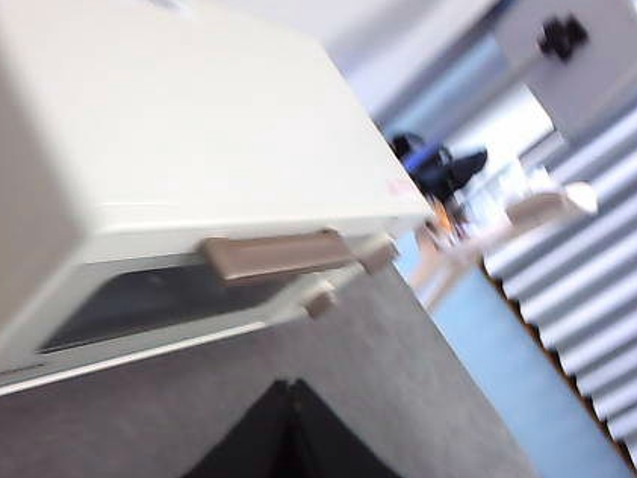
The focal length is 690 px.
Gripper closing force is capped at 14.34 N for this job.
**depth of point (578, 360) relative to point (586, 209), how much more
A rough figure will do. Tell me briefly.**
Something like 4 feet.

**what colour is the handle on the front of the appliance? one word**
Brown

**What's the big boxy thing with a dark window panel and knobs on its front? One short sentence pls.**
It looks like a small toaster oven.

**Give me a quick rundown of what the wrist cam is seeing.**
A white, boxy appliance like a toaster oven sits on a grey surface, with a brown handle and knobs on its front. The view is tilted and blurry, with background clutter and a ridged pale panel off to the right. Dark gripper tips show at the bottom edge.

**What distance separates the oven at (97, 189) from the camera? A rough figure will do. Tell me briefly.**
Looks like 1 foot.

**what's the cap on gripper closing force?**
14.34 N

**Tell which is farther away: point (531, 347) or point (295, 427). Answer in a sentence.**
That would be point (531, 347).

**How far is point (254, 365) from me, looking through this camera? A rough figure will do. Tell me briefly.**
Depth: 2 feet.

